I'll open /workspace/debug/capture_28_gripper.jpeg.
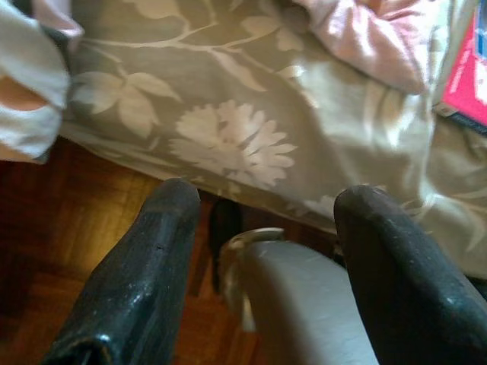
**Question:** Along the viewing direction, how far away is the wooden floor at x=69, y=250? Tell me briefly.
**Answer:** 633 mm, roughly.

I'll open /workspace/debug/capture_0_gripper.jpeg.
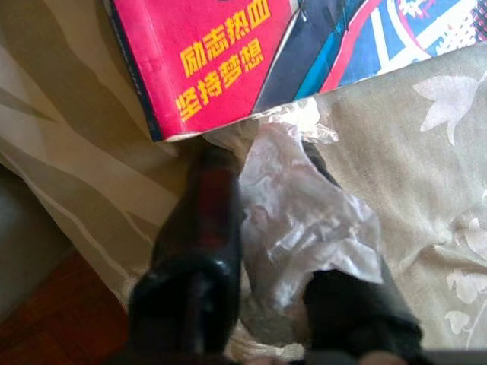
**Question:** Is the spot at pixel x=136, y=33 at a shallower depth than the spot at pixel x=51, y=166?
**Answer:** yes

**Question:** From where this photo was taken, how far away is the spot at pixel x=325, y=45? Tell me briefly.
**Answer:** 86 mm from the camera.

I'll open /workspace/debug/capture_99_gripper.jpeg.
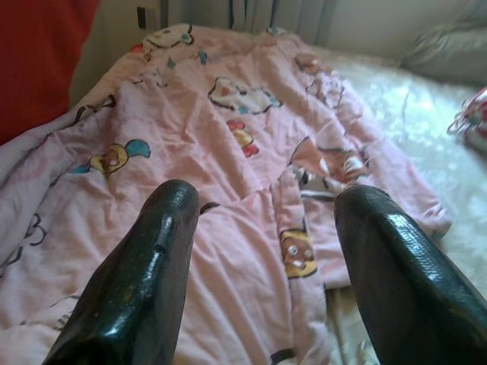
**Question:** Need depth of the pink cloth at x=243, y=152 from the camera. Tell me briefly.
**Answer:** Estimated at 634 mm.

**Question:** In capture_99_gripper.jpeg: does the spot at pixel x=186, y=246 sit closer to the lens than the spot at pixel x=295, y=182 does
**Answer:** yes

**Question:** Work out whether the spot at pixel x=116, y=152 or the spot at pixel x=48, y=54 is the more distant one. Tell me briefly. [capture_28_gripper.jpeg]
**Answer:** Looks like the spot at pixel x=116, y=152.

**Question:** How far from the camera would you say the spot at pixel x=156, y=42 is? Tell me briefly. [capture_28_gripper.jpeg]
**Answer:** Depth: 228 mm.

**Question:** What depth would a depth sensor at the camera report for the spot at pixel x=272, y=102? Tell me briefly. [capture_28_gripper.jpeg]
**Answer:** Depth: 248 mm.

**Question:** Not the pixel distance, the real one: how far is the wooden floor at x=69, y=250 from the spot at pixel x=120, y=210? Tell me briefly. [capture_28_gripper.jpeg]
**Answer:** I'd say 133 mm.

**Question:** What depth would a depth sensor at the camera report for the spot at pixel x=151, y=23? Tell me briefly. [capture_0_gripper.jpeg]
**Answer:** The depth is 74 mm.

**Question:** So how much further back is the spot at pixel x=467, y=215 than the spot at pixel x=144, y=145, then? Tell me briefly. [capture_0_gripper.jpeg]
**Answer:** Something like 30 mm.

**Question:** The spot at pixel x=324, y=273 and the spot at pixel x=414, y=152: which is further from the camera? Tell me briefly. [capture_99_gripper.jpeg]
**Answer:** My answer is the spot at pixel x=414, y=152.

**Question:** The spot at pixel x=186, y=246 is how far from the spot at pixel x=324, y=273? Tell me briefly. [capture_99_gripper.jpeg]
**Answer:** Around 360 mm.

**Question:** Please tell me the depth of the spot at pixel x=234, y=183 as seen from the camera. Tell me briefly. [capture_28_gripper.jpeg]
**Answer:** The depth is 320 mm.

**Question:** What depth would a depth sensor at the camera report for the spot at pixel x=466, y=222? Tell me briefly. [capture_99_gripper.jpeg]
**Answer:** Around 606 mm.

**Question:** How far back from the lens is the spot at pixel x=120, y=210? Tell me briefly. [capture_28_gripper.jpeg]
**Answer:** Its depth is about 641 mm.

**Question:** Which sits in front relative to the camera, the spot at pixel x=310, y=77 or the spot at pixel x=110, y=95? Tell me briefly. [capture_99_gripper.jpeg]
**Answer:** That would be the spot at pixel x=110, y=95.

